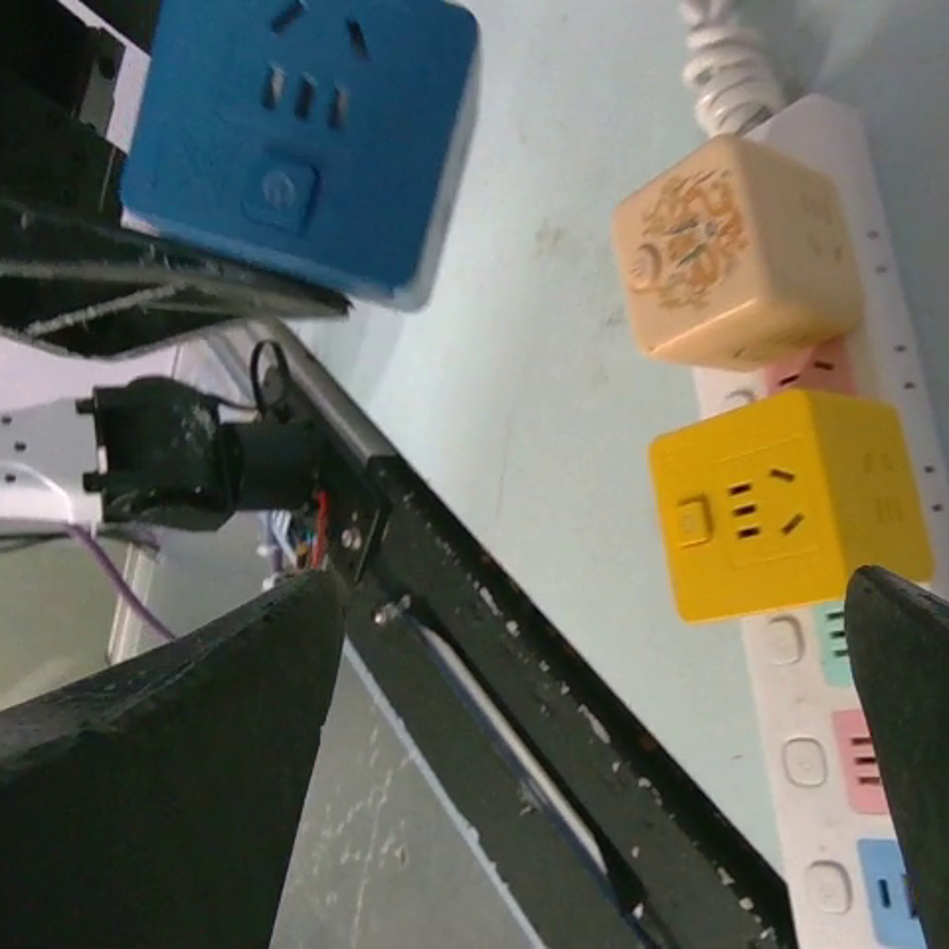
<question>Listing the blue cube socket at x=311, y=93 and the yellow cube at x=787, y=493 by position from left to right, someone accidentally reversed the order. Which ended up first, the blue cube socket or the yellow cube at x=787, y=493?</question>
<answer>the yellow cube</answer>
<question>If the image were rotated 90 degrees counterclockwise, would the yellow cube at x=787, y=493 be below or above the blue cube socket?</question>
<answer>above</answer>
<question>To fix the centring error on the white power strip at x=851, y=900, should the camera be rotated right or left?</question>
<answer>right</answer>
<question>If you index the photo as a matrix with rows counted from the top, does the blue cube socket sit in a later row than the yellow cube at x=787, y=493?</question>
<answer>no</answer>
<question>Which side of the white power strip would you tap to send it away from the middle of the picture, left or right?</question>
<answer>left</answer>
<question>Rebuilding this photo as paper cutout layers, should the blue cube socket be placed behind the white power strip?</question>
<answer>no</answer>
